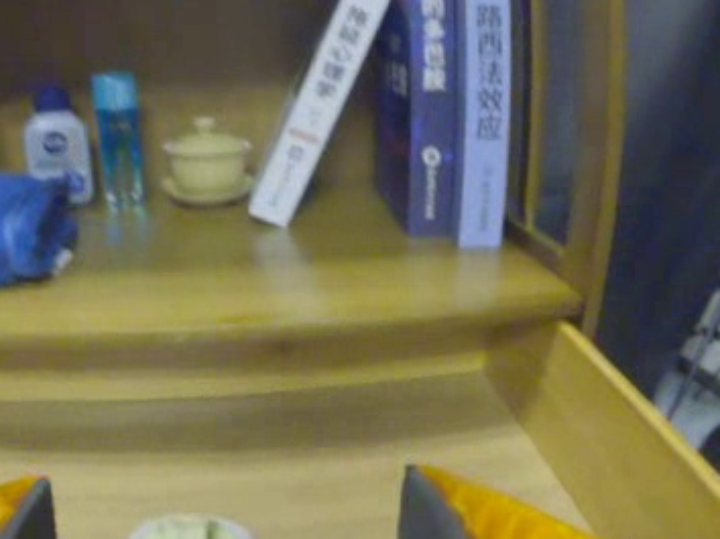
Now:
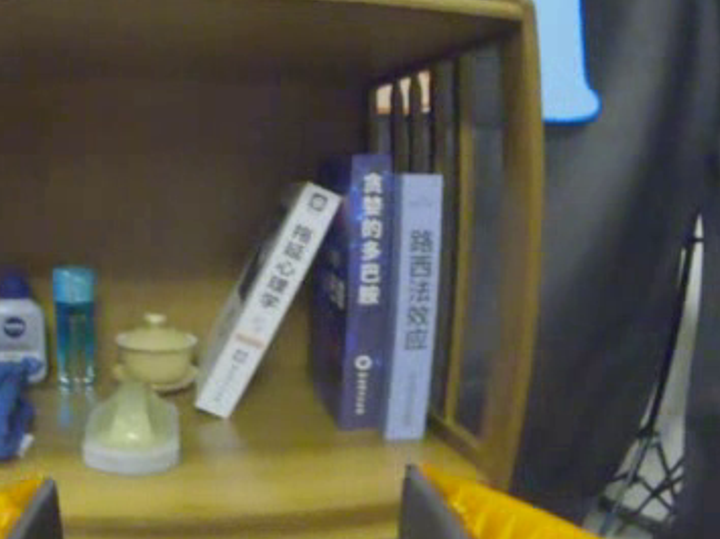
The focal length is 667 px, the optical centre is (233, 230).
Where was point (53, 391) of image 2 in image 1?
[101, 211]
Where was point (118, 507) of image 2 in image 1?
[161, 323]
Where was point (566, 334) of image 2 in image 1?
[649, 167]
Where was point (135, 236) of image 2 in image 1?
[179, 44]
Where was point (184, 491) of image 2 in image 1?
[234, 304]
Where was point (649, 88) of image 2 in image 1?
out of view
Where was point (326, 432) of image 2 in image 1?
[393, 239]
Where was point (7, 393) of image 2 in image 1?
[39, 203]
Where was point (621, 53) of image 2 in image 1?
out of view
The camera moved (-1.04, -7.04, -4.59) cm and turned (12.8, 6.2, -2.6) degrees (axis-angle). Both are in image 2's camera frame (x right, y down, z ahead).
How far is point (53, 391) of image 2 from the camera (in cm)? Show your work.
Match in image 1: (101, 211)
Lens distortion: too large to triangulate
Estimated depth ≈ 62.6 cm
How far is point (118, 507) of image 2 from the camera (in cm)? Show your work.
Match in image 1: (161, 323)
Lens distortion: too large to triangulate
Estimated depth ≈ 39.8 cm
